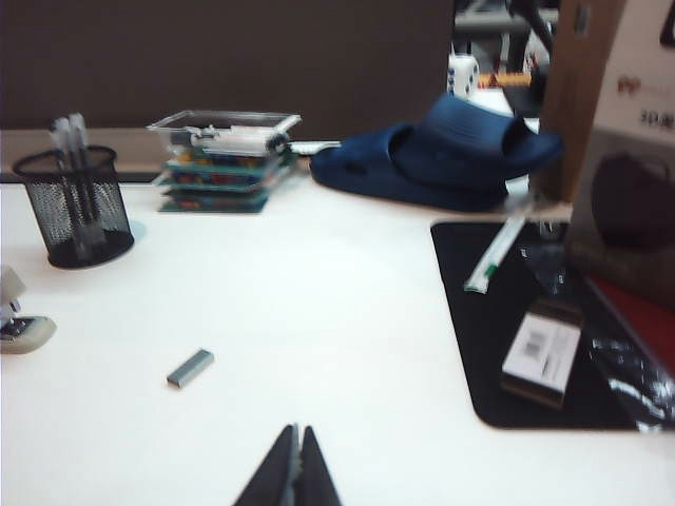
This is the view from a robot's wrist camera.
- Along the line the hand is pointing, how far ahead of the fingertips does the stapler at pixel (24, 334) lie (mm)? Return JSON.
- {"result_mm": 216}
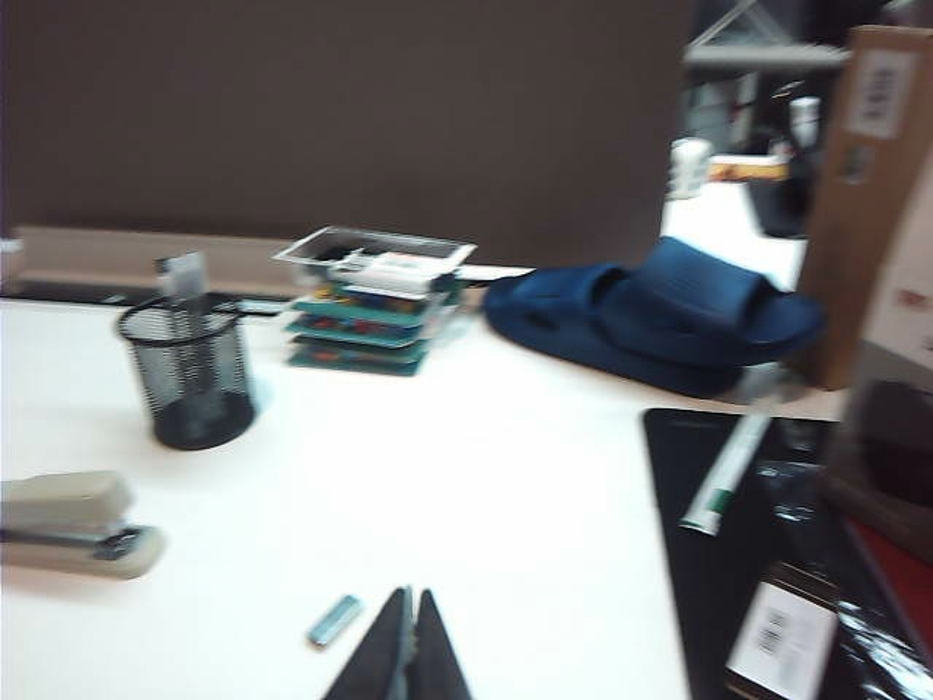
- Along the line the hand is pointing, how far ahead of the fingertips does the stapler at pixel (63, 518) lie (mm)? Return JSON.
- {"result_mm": 220}
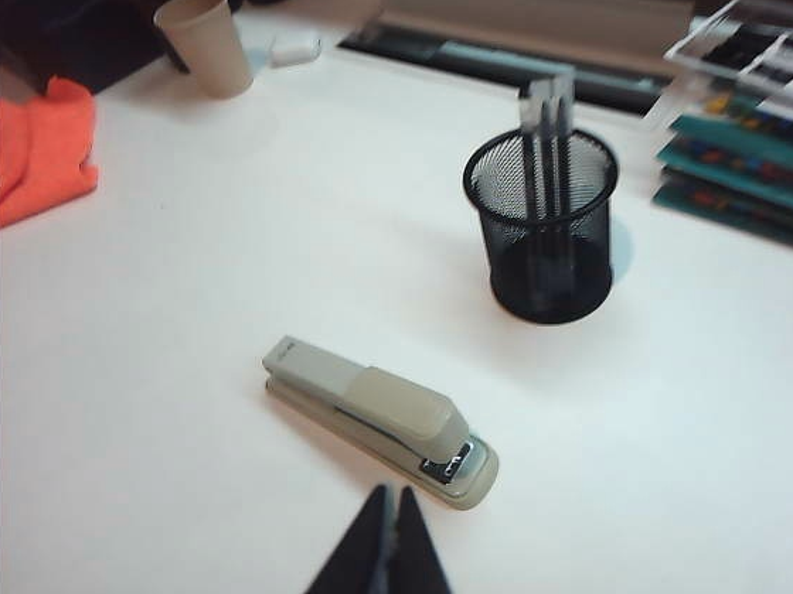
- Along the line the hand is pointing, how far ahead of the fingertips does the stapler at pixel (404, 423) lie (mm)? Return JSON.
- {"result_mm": 170}
